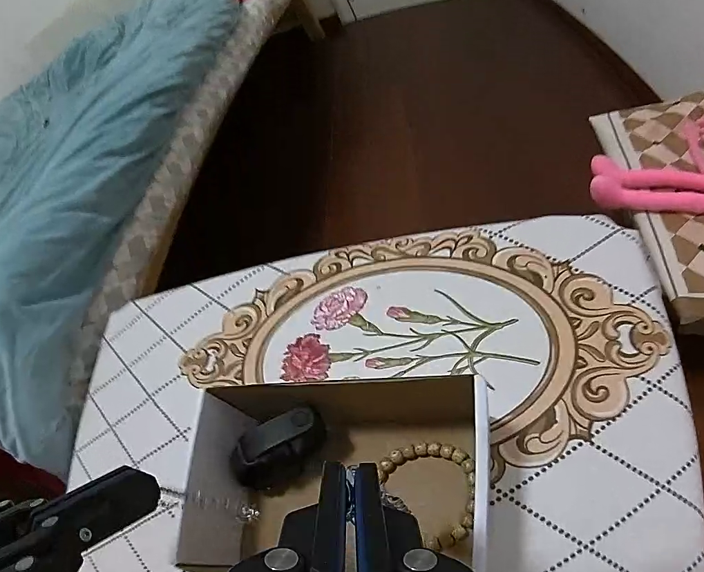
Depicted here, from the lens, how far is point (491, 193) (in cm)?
96.8

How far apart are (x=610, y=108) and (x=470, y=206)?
0.605 m

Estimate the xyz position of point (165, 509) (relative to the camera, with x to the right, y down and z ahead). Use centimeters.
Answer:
(-15.9, 18.1, 29.6)

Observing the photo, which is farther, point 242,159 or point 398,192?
point 242,159

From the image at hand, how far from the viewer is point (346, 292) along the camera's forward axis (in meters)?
0.354

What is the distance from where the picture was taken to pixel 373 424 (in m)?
0.276

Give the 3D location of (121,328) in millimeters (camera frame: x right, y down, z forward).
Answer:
(-270, 40, 446)

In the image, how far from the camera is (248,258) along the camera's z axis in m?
1.122

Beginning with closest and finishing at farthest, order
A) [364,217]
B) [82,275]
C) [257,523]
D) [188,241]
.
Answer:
[257,523]
[82,275]
[364,217]
[188,241]

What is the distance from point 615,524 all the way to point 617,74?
143.2cm

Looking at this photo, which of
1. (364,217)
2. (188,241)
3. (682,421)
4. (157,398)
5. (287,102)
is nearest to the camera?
(682,421)

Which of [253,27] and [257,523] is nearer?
[257,523]

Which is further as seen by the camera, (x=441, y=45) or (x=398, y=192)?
(x=441, y=45)

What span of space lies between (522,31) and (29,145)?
193.2 centimetres

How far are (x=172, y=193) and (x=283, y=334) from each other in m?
0.432

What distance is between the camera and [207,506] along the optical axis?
0.235 meters

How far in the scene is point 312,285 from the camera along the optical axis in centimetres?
37.1

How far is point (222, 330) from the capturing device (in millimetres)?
381

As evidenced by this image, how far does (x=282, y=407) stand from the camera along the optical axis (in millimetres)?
270

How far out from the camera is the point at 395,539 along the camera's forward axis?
0.268 ft

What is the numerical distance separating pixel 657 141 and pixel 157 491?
2.820 feet

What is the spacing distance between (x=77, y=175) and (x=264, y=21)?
941 mm

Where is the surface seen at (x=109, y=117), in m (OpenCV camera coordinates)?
(-0.395, -0.301, 0.590)
